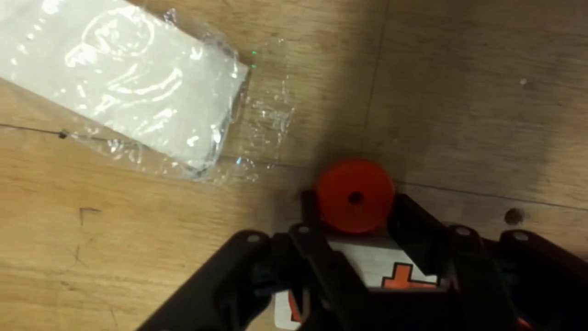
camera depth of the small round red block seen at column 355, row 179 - 157 mm
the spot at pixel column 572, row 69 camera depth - 147 mm
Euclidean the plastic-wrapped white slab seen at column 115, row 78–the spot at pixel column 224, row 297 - 101 mm
